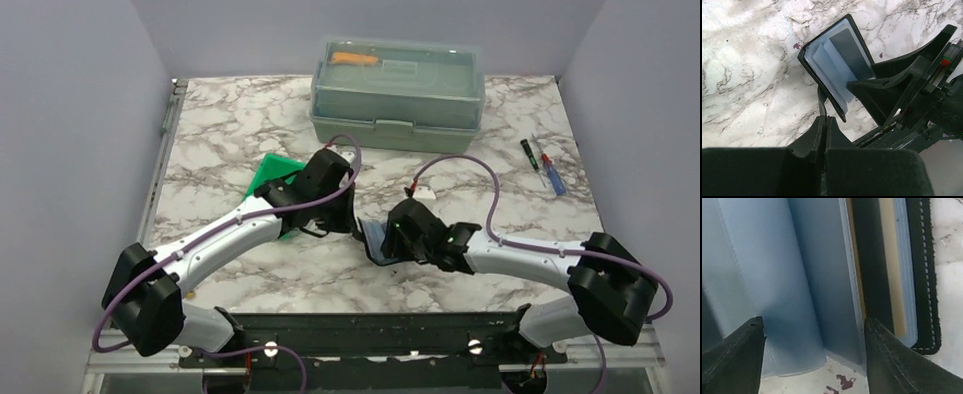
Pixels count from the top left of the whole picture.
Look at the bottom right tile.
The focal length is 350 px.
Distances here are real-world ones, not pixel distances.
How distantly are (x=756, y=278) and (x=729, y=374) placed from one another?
0.159ft

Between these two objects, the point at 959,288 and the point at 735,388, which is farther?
the point at 959,288

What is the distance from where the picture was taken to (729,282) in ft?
0.46

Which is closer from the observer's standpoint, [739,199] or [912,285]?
[739,199]

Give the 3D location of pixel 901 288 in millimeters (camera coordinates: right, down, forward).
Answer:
(30, -4, 154)

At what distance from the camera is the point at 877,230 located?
148 mm

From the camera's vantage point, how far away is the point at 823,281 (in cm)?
14.8

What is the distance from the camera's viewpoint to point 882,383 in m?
0.11

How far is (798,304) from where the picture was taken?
14.8 centimetres

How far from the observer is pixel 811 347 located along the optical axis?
0.15 meters

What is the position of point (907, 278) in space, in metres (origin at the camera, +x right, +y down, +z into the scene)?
(0.033, -0.008, 0.154)

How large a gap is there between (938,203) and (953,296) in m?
0.04

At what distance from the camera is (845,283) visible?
0.14 m

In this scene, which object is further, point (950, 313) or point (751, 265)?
point (950, 313)

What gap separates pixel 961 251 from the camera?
15.5 centimetres

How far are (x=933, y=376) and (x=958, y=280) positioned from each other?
85 millimetres

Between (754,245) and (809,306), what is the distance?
0.04 m

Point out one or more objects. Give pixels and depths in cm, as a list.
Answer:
- card holder [926, 244]: 15.4 cm
